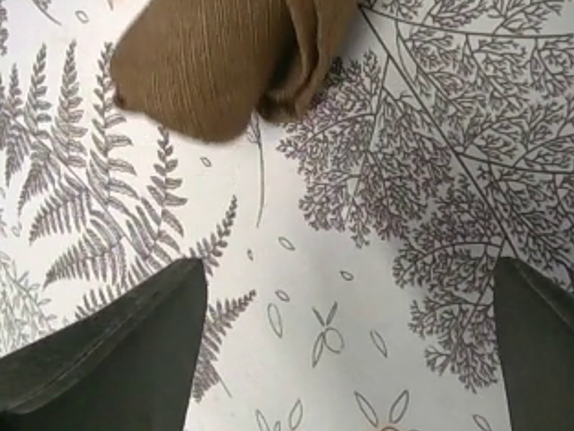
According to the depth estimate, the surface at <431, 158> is 17.1 centimeters from the camera.
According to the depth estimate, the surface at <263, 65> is 17.1 centimeters from the camera.
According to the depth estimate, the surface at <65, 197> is 27.0 centimeters from the camera.
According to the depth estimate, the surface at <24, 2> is 26.8 centimeters from the camera.
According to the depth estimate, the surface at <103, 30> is 24.2 centimeters from the camera.
